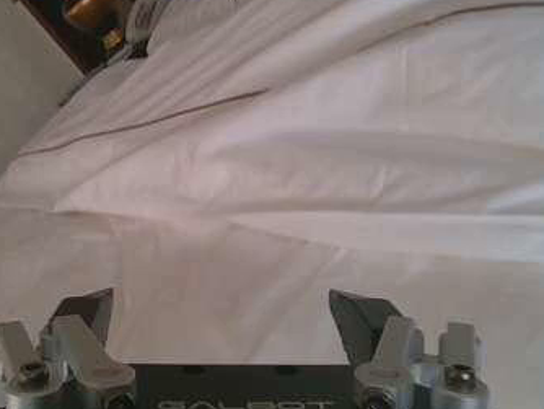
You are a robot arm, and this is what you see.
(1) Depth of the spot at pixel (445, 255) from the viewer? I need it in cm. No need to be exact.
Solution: 42
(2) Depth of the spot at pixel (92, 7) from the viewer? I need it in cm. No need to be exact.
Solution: 238
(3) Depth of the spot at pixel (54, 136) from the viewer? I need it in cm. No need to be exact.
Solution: 123
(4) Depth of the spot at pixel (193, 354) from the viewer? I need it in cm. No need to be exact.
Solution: 50
